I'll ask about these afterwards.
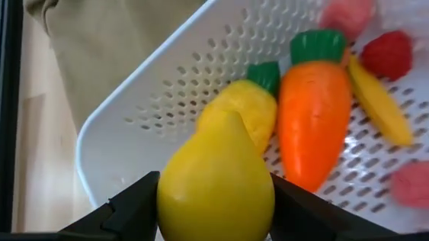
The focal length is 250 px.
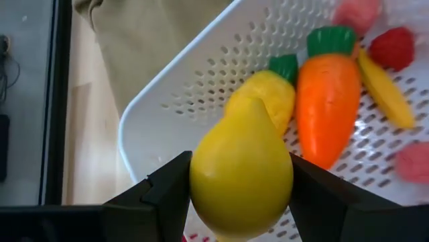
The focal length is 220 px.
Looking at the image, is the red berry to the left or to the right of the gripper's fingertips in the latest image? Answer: Right.
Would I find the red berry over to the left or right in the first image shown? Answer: Right.
